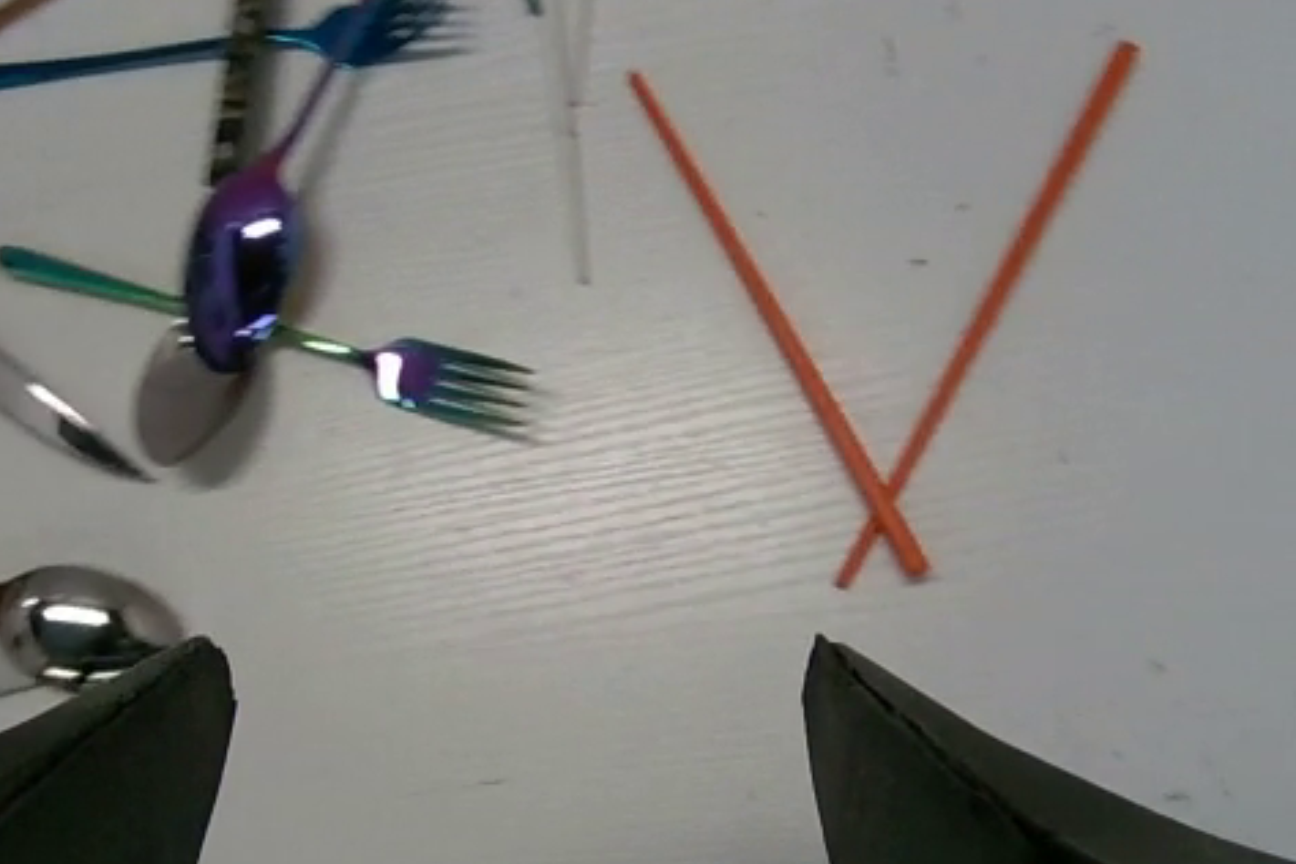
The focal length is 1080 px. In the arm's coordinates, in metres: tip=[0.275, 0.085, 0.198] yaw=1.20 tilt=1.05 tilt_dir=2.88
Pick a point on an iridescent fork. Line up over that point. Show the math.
Iridescent fork: at (455, 384)
Spot straight below the gripper: (655, 695)
Error right in the picture ≈ -0.064 m
Error up in the picture ≈ 0.099 m
Picture right, in the arm's axes = (cos(yaw), sin(yaw)) = (cos(1.20), sin(1.20)) = (0.362, 0.932)
Picture up, in the arm's axes = (-sin(yaw), cos(yaw)) = (-0.932, 0.362)
Move = error right × picture right + error up × picture up = -0.064 × (0.362, 0.932) + 0.099 × (-0.932, 0.362) = (-0.115, -0.024) m
Target = tip + move = (0.275, 0.085) + (-0.115, -0.024) = (0.160, 0.061) m
Distance to move = √((-0.115)² + (-0.024)²) = 0.117 m
Already lined up (within 0.02 m)? 0.117 ≥ 0.02, so no
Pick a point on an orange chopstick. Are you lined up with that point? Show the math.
Orange chopstick: at (829, 416)
Spot straight below the gripper: (655, 695)
Error right in the picture ≈ 0.054 m
Error up in the picture ≈ 0.084 m
Picture right, in the arm's axes = (cos(yaw), sin(yaw)) = (cos(1.20), sin(1.20)) = (0.362, 0.932)
Picture up, in the arm's axes = (-sin(yaw), cos(yaw)) = (-0.932, 0.362)
Move = error right × picture right + error up × picture up = 0.054 × (0.362, 0.932) + 0.084 × (-0.932, 0.362) = (-0.059, 0.081) m
Target = tip + move = (0.275, 0.085) + (-0.059, 0.081) = (0.216, 0.166) m
Distance to move = √((-0.059)² + 0.081²) = 0.100 m
Lined up (within 0.02 m)? 0.100 ≥ 0.02, so no
